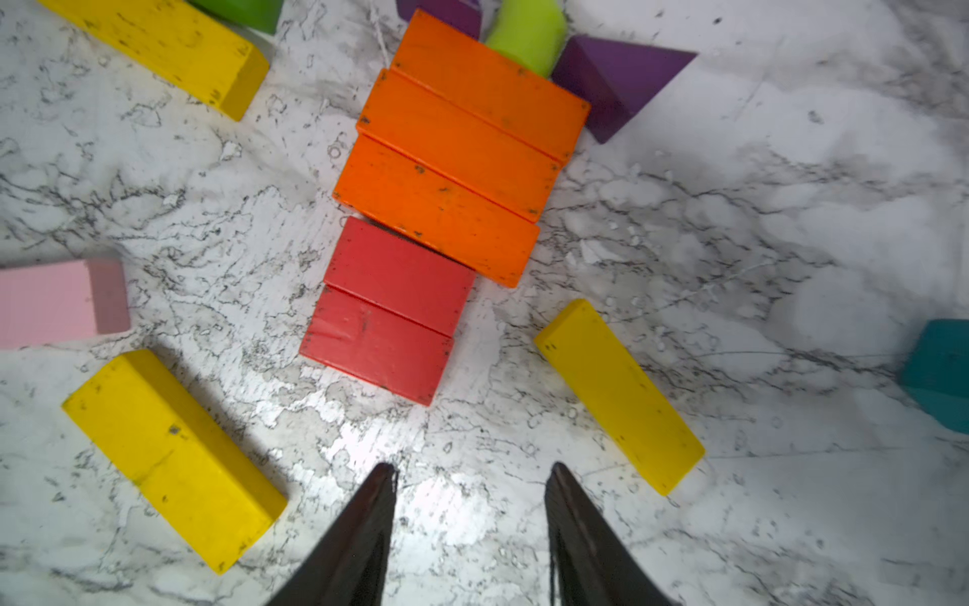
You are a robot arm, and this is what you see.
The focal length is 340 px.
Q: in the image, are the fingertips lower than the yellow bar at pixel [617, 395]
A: Yes
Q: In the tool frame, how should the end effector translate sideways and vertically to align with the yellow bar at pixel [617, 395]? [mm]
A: Right 65 mm, then down 20 mm
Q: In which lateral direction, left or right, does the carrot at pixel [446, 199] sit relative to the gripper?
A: Left
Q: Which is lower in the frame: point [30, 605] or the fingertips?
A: Point [30, 605]
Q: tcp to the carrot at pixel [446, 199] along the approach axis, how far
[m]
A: 0.090 m
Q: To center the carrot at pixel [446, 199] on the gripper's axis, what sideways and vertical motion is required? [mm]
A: Left 13 mm, then up 56 mm
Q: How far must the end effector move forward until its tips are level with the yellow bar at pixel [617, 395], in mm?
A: 58 mm
